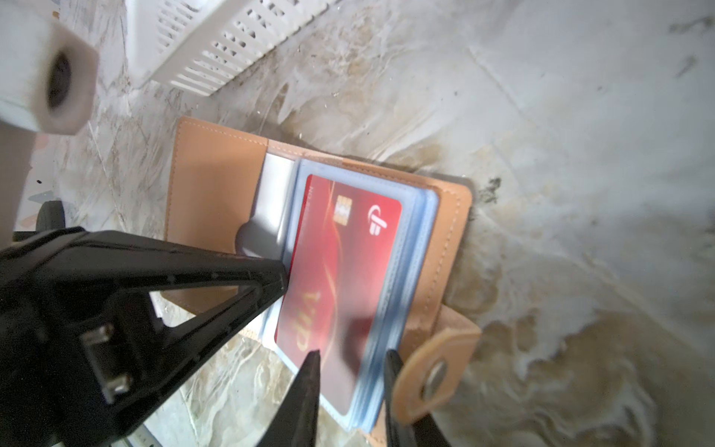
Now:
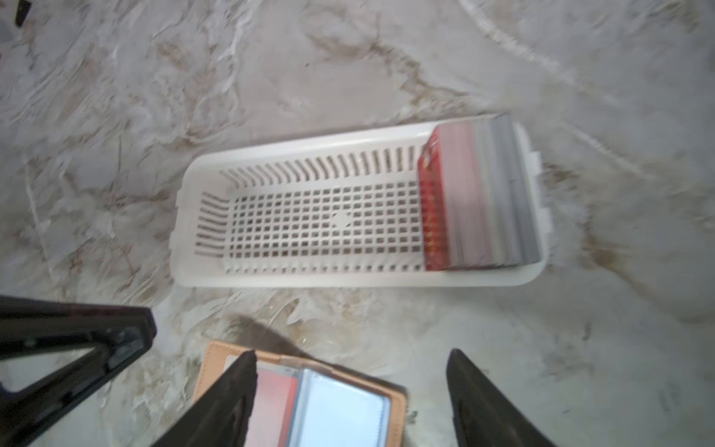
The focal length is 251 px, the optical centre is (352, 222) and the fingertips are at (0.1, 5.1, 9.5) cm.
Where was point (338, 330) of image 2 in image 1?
[344, 99]
